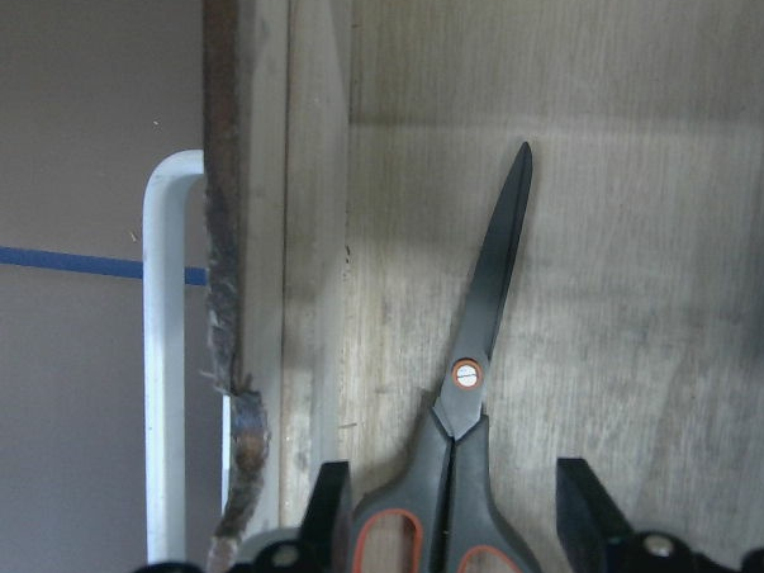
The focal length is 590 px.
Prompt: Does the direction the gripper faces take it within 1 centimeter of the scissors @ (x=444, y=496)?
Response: no

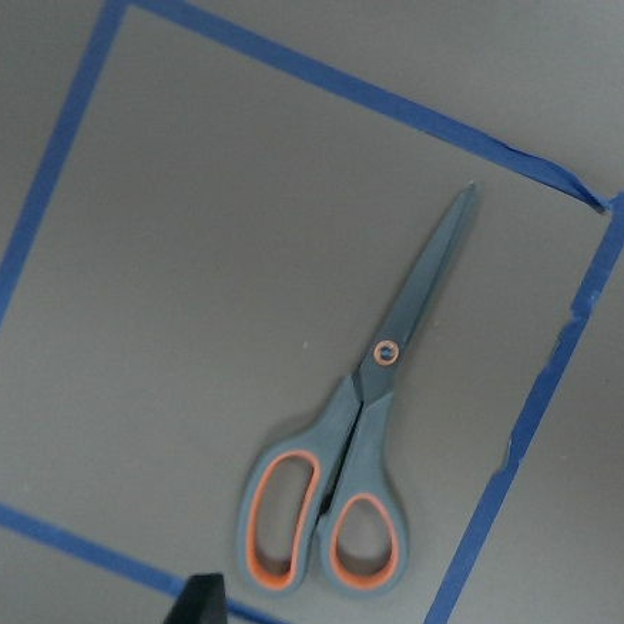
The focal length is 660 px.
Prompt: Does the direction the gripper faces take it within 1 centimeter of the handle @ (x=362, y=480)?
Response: no

